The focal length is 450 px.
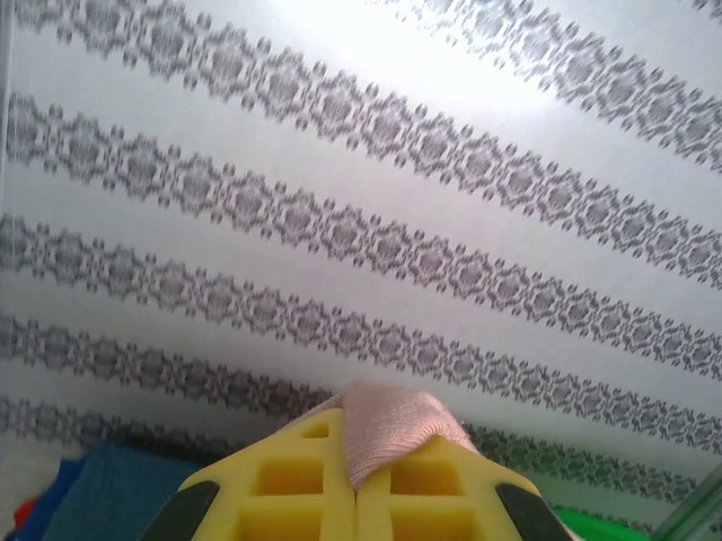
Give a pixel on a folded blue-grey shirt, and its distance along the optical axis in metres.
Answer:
(113, 485), 0.489 metres

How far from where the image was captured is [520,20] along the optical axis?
461 mm

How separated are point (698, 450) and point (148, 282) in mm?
947

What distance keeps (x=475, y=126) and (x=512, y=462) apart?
0.564 meters

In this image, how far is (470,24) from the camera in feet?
1.499

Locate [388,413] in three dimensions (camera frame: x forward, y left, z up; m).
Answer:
(0.082, -0.006, -0.026)

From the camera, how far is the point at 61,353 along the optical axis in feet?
1.889

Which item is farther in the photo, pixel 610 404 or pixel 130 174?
pixel 610 404

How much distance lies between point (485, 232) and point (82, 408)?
1.971 ft

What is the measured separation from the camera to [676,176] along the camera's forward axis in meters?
0.555

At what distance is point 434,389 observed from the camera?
0.665 meters

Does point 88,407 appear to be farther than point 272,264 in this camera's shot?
Yes

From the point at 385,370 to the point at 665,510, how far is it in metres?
0.669

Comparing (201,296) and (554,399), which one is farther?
(554,399)

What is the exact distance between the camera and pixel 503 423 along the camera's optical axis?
27.92 inches

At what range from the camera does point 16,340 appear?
0.561m

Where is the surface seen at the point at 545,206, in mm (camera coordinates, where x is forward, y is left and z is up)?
(555, -241, 85)

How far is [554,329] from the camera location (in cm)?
63.8
